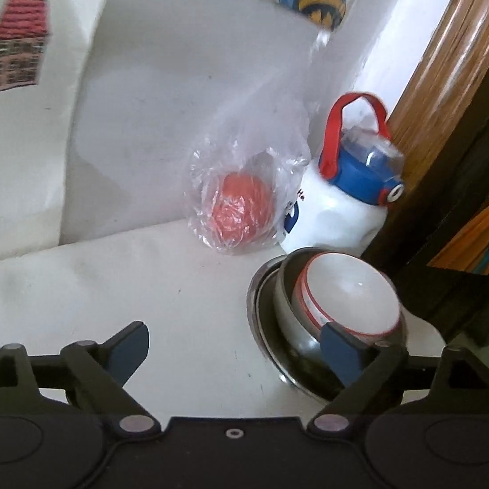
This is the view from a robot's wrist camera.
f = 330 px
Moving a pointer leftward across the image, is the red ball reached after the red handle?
yes
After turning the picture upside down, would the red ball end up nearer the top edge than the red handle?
yes
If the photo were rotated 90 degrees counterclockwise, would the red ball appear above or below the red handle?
below
